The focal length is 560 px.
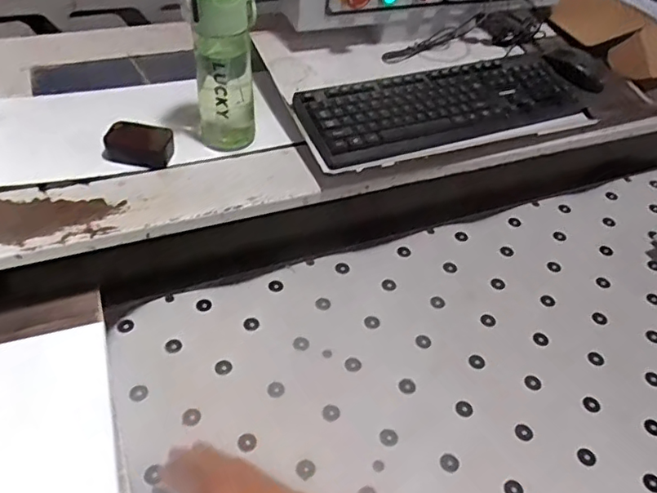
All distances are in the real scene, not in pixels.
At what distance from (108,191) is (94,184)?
2.2cm

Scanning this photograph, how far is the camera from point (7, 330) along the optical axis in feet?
2.206

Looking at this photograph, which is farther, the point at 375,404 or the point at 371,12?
the point at 371,12

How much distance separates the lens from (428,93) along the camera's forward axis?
0.794m

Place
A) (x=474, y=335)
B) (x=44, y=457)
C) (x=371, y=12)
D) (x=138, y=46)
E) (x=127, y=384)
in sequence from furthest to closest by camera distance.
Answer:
1. (x=138, y=46)
2. (x=371, y=12)
3. (x=474, y=335)
4. (x=127, y=384)
5. (x=44, y=457)

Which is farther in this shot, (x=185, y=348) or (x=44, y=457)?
(x=185, y=348)

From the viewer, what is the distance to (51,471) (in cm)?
57.5

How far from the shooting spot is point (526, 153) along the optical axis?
2.755ft

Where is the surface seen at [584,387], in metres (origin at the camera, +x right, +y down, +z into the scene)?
(0.317, 0.174, 0.689)

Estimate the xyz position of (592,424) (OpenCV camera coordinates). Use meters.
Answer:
(0.311, 0.209, 0.655)

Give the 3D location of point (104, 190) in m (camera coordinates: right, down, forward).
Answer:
(-0.278, -0.069, 0.689)

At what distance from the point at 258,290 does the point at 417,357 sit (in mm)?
229

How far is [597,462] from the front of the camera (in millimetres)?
623

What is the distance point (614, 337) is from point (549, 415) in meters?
0.160

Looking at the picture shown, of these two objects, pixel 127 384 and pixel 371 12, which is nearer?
pixel 127 384

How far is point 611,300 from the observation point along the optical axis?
790 mm

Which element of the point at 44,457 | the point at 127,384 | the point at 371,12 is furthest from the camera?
the point at 371,12

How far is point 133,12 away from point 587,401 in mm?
1177

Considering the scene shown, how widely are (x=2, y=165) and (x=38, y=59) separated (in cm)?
27.3

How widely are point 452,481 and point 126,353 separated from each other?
0.402 m

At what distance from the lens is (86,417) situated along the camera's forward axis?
61.0 cm

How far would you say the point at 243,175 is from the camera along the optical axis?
0.732 m

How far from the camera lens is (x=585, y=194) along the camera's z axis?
944 mm
